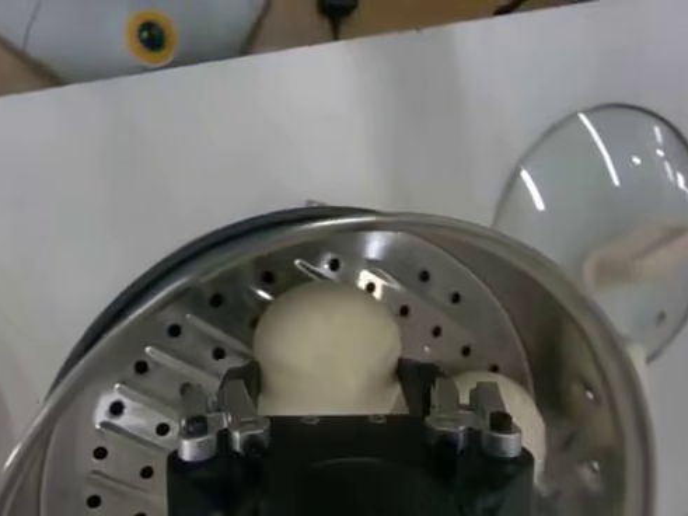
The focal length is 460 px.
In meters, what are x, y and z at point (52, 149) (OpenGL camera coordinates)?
(-0.211, 0.079, -0.319)

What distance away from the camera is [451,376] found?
275mm

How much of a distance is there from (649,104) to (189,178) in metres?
0.480

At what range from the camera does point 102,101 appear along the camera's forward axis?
1.077ft

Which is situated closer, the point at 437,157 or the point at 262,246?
the point at 262,246

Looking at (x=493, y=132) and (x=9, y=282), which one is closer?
(x=9, y=282)

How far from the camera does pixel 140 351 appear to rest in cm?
21.1

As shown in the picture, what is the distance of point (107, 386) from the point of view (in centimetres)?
20.7

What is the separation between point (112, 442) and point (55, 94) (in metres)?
0.250

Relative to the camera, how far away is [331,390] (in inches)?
8.18

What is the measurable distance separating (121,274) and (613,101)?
503 mm

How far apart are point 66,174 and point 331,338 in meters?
0.247

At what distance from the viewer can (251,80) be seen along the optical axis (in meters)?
0.366

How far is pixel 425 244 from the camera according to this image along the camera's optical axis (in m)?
0.256

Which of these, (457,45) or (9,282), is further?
(457,45)

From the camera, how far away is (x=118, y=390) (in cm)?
21.0

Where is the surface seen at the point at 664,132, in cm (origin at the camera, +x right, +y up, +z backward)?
(34.2, 13.4, -51.7)
